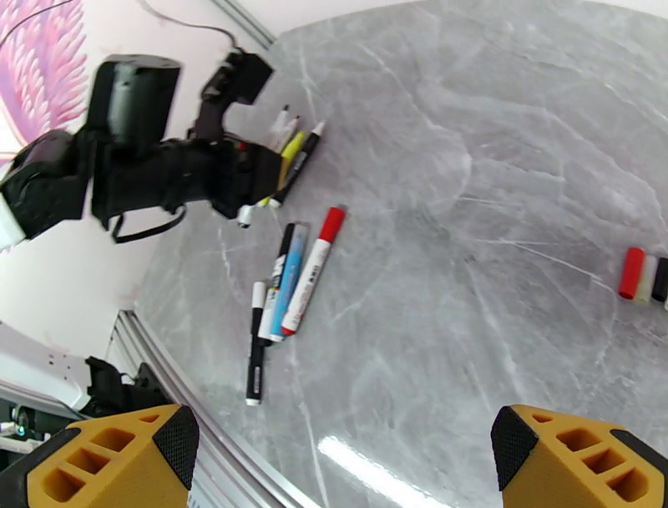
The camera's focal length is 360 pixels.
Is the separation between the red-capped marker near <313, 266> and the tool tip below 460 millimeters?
Yep.
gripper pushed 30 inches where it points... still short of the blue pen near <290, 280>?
Nope.
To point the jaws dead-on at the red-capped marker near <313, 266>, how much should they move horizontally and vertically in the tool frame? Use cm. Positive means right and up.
[-3.2, -9.6]
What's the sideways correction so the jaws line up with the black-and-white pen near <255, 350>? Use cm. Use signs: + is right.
-9.8
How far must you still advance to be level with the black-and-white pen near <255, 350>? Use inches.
9.0
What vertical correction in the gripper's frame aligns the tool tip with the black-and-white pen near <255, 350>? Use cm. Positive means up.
-18.1
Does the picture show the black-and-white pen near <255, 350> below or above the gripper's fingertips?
Above.
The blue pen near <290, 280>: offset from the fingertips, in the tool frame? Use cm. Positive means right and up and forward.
[-5.9, -11.6, 27.4]
